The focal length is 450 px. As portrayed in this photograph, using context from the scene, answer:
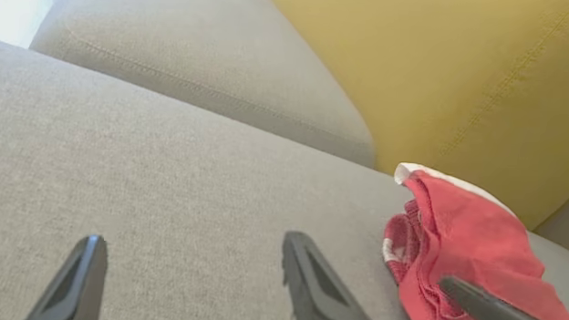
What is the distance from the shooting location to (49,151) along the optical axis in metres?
0.264

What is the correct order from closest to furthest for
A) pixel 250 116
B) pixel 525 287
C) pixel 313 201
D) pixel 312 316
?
pixel 312 316
pixel 525 287
pixel 313 201
pixel 250 116

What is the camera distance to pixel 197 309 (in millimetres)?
223

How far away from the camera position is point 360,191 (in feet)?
1.488

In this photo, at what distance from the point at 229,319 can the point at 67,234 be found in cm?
9.8

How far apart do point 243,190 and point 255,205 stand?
0.017 meters

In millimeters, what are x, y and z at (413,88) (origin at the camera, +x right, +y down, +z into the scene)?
(212, -118, 828)

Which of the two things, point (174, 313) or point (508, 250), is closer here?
point (174, 313)

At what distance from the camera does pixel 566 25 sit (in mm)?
687

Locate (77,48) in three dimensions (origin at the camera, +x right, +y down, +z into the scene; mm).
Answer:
(-268, -148, 557)

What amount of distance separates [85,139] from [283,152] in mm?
205

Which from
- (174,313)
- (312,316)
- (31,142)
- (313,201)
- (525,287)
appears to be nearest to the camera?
(312,316)

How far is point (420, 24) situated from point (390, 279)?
65.0cm

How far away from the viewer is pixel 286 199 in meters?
0.361

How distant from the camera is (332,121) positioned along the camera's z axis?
0.744 m

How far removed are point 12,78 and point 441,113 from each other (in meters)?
0.630

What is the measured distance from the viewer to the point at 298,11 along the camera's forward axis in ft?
4.501

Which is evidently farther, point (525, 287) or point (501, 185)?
point (501, 185)

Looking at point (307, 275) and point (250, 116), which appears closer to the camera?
point (307, 275)

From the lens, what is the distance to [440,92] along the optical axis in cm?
77.3

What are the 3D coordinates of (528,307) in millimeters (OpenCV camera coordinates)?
(157, 97, 313)

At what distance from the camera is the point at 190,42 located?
66.5 cm
